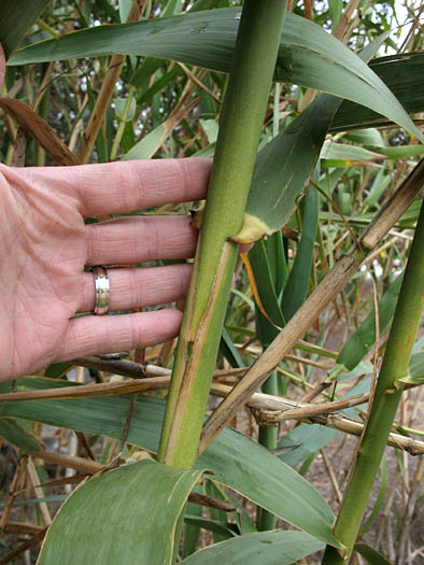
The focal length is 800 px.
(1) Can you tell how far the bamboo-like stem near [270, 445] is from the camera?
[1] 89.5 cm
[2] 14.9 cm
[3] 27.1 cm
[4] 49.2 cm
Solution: 4
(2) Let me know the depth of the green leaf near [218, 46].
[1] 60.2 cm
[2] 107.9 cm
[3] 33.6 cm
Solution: 3
